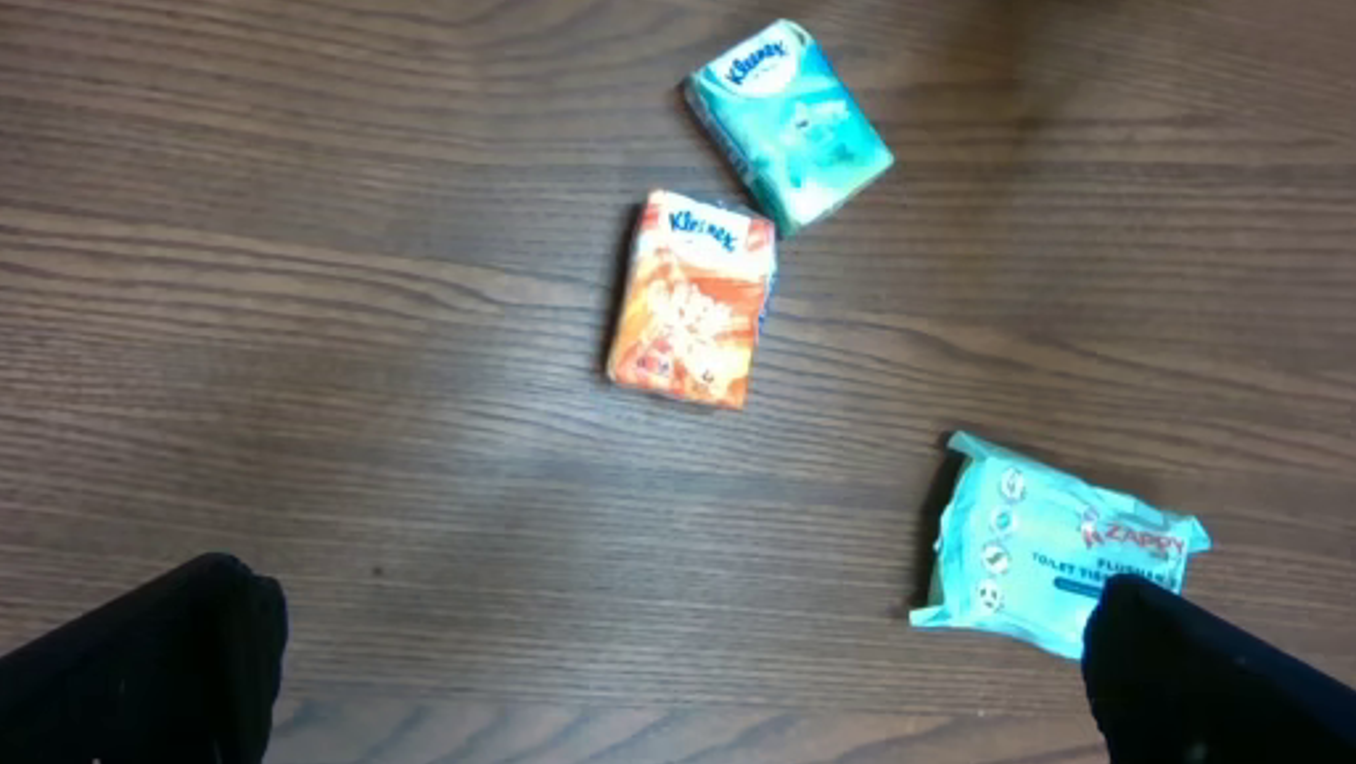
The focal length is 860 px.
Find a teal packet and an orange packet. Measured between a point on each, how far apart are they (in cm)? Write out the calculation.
Teal packet: at (1040, 532), depth ~ 34.5 cm
Orange packet: at (701, 268), depth ~ 31.9 cm
Gap in the image plane ~ 17.3 cm
Depth gap = 34.5 - 31.9 = 2.6 cm
Straight-line distance = sqrt(gap in the image plane**2 + depth gap**2) = sqrt(17.3**2 + 2.6**2) = 17.5 cm
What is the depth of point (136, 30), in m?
0.314
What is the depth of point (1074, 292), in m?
0.389
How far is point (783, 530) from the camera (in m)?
0.345
